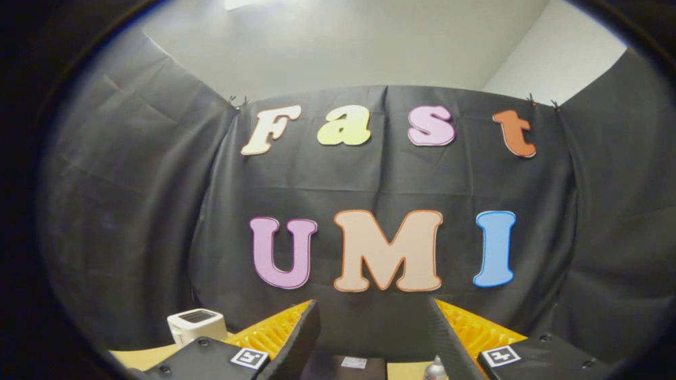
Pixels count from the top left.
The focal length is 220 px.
Report the depth value at the spot at pixel [428, 80]. I need it in cm. Around 206.7 cm.
the depth at the spot at pixel [257, 132]? I need it in cm. Close to 106.0 cm.
I need to know: is the spot at pixel [563, 260] over 30 cm from the camera? yes
Could you estimate how far the spot at pixel [386, 112] is from the camera? I need it in cm. It's about 90.1 cm away.
